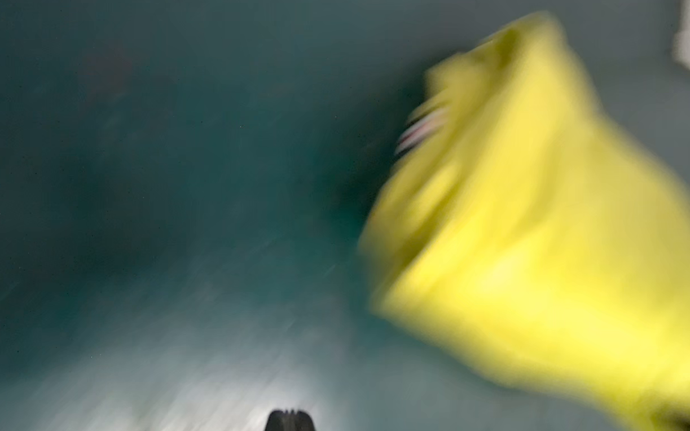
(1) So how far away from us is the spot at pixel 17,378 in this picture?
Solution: About 0.096 m from the camera.
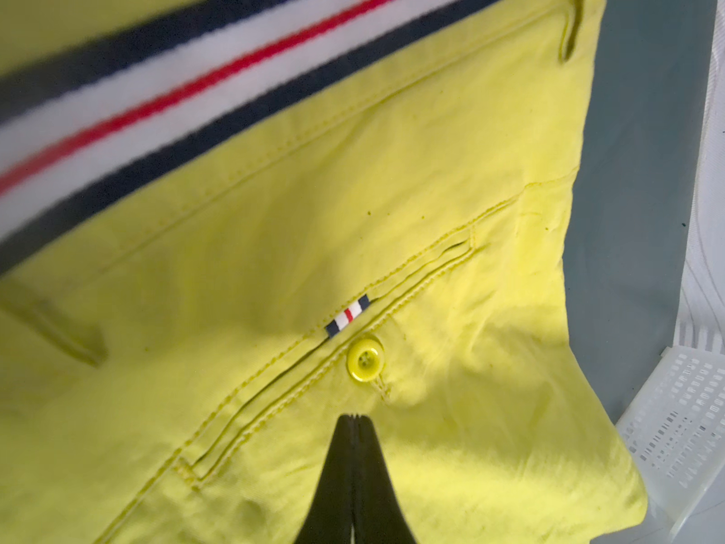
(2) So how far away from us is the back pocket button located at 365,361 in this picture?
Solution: About 0.113 m from the camera.
